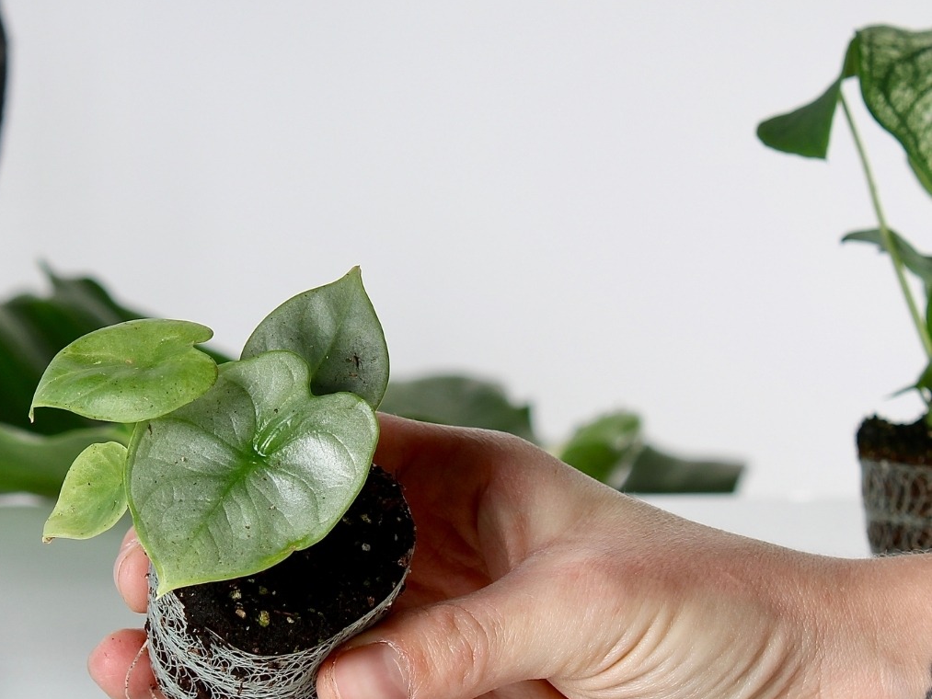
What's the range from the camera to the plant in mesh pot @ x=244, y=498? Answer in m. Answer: It's 0.463 meters away.
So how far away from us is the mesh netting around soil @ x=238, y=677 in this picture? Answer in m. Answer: That's 0.496 meters.
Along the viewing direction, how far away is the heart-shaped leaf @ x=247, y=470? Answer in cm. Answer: Around 46.9 centimeters.
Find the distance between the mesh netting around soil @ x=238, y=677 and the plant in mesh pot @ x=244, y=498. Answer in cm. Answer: They're about 5.4 centimeters apart.
